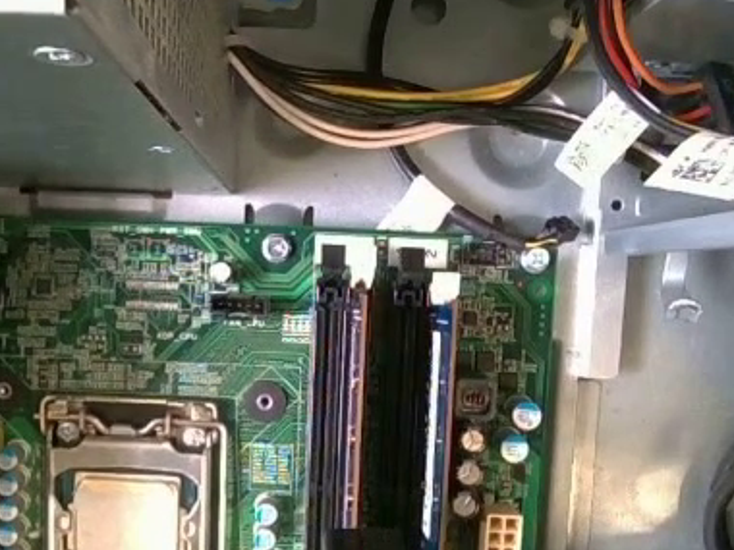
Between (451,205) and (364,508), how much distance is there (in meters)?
0.087

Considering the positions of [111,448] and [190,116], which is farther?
[111,448]

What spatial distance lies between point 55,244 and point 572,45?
0.485 feet

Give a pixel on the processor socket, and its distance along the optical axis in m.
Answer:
[132, 523], 0.205 m

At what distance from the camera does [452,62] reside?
22.8 cm

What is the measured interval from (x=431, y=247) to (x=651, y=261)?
72 mm

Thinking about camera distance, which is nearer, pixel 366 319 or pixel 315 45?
pixel 366 319

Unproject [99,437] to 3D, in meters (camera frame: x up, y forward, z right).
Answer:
(-0.045, 0.206, -0.075)

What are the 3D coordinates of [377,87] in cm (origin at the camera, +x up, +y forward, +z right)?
(5.1, 21.5, 0.2)

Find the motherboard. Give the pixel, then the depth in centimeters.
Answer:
[165, 323], 21.2 centimeters

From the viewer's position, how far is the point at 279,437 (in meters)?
0.214

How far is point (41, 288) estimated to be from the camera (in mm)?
209

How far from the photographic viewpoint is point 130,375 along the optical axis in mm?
211

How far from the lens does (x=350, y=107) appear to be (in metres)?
0.211

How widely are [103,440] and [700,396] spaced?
0.591 feet

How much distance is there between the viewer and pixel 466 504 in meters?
0.206

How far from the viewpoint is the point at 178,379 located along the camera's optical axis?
21.2cm

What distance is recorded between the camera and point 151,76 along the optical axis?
0.352 feet

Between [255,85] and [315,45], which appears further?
[315,45]
